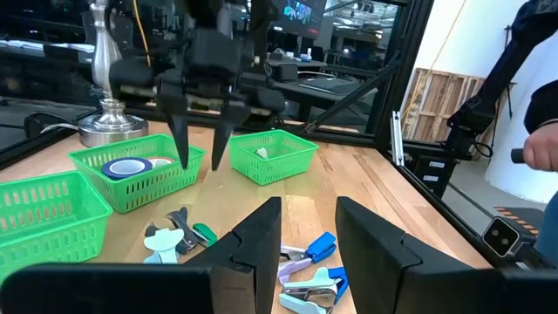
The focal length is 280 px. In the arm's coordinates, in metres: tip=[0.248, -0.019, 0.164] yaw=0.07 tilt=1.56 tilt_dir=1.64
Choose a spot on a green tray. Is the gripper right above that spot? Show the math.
Green tray: pixel (166, 178)
Where the gripper would land: below the image
Error right in the image ≈ -0.159 m
Error up in the image ≈ 0.284 m
Image right, in the arm's axes = (cos(yaw), sin(yaw)) = (cos(0.07), sin(0.07)) = (0.998, 0.070)
Image up, in the arm's axes = (-sin(yaw), cos(yaw)) = (-0.070, 0.998)
Move = error right × image right + error up × image up = -0.159 × (0.998, 0.070) + 0.284 × (-0.070, 0.998) = (-0.179, 0.272) m
Goal = tip + move = (0.248, -0.019) + (-0.179, 0.272) = (0.069, 0.253) m
Distance to move = √((-0.179)² + 0.272²) = 0.326 m
Lined up (within 0.02 m)? 0.326 ≥ 0.02, so no
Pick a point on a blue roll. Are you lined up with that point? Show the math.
Blue roll: pixel (122, 167)
Where the gripper would land: below the image
Error right in the image ≈ -0.216 m
Error up in the image ≈ 0.273 m
Image right, in the arm's axes = (cos(yaw), sin(yaw)) = (cos(0.07), sin(0.07)) = (0.998, 0.070)
Image up, in the arm's axes = (-sin(yaw), cos(yaw)) = (-0.070, 0.998)
Move = error right × image right + error up × image up = -0.216 × (0.998, 0.070) + 0.273 × (-0.070, 0.998) = (-0.235, 0.257) m
Goal = tip + move = (0.248, -0.019) + (-0.235, 0.257) = (0.013, 0.238) m
Distance to move = √((-0.235)² + 0.257²) = 0.348 m
Lined up (within 0.02 m)? 0.348 ≥ 0.02, so no
